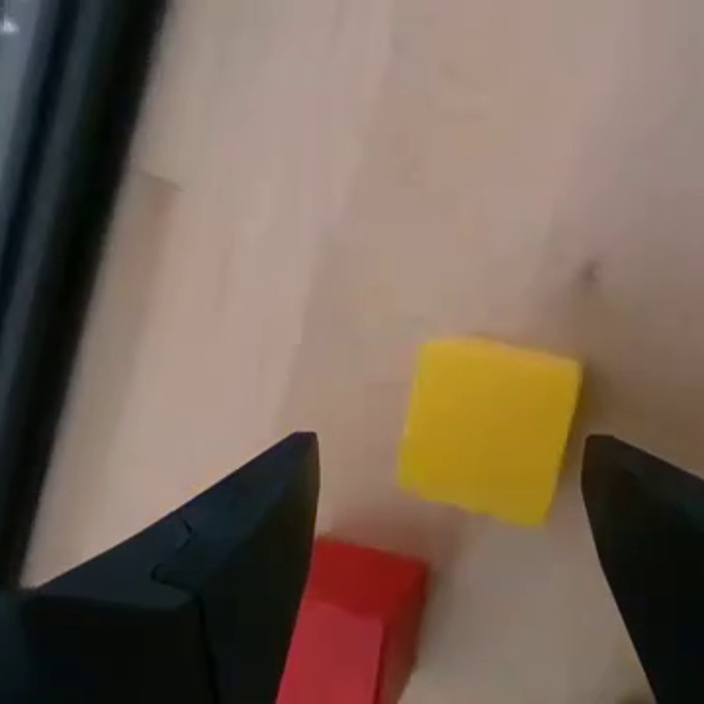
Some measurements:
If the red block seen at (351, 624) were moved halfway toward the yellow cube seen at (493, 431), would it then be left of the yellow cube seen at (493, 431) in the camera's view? yes
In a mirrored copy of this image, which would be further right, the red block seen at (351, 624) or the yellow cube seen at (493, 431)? the red block
